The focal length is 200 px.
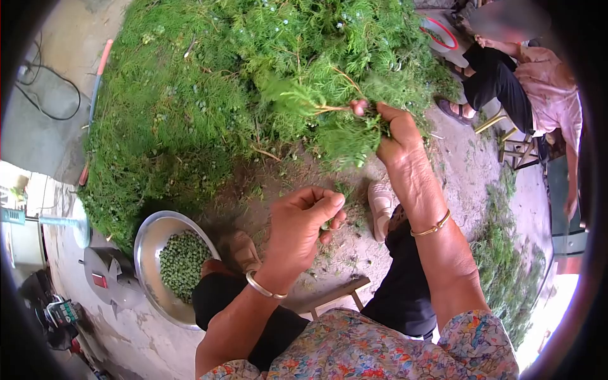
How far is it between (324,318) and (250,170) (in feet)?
1.934

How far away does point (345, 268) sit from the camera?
2.165ft

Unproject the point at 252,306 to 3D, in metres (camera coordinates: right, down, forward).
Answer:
(-0.054, 0.155, 0.204)

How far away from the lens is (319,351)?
0.716 feet

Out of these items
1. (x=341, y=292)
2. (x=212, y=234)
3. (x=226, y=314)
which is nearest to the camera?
(x=226, y=314)

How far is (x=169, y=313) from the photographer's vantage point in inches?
20.67

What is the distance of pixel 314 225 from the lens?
21.6 centimetres

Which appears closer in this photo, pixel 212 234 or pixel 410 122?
pixel 410 122

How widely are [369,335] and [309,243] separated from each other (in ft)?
0.729

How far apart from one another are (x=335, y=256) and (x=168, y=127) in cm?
76.3

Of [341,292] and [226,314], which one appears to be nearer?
[226,314]

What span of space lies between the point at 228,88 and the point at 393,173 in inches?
23.01

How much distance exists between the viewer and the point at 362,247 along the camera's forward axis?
670 mm

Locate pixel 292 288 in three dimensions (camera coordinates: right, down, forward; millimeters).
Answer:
(-12, 399, 655)

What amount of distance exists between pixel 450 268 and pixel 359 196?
0.519 meters

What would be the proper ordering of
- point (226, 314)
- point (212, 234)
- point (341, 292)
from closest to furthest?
point (226, 314) → point (341, 292) → point (212, 234)

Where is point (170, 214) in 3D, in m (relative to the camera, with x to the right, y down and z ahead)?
(-0.438, 0.114, 0.574)

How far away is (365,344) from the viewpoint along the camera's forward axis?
21.2cm

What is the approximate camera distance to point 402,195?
222 mm

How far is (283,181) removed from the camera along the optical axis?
73.4cm

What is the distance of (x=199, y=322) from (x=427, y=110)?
3.710ft

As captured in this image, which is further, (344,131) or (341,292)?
(341,292)

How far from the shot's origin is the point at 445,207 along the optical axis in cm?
20.2
